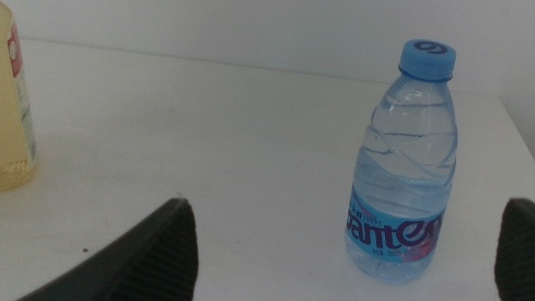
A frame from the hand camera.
(1) In this image, how far are the gripper's fingertips from the round blue cap? No need to be exact.
Solution: roughly 18 cm
(2) In this image, how far are the gripper's fingertips from the bottle at (405, 162)? No need to be exact.
Solution: roughly 19 cm
